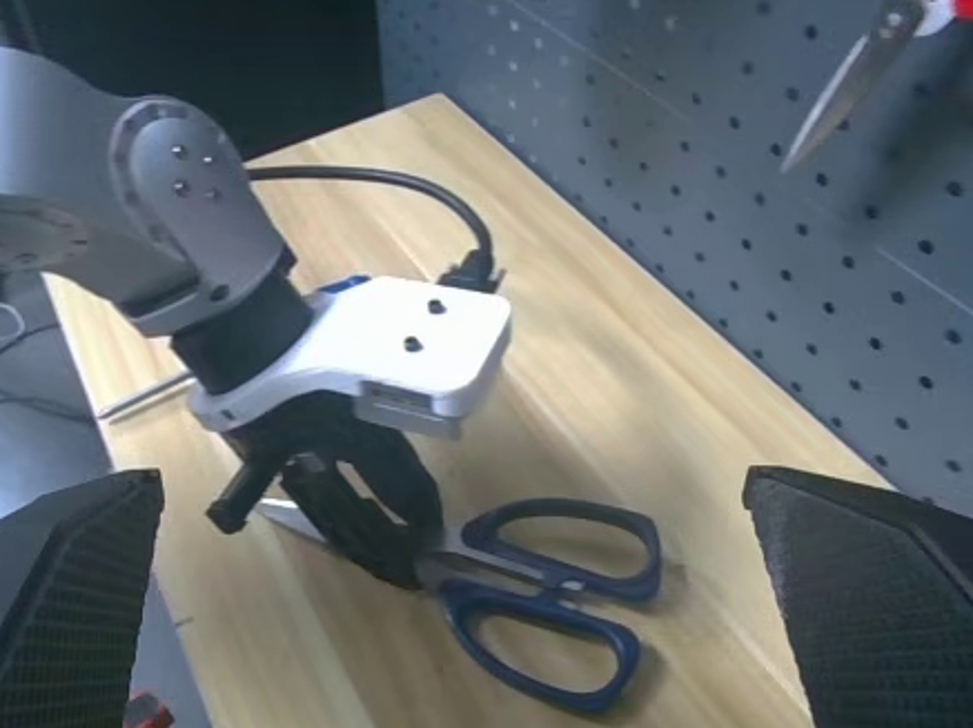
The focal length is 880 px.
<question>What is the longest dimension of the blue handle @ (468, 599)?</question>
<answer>roughly 2.9 in</answer>
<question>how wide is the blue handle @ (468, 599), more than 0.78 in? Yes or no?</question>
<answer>yes</answer>
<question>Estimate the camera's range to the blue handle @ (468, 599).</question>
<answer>roughly 13.6 in</answer>
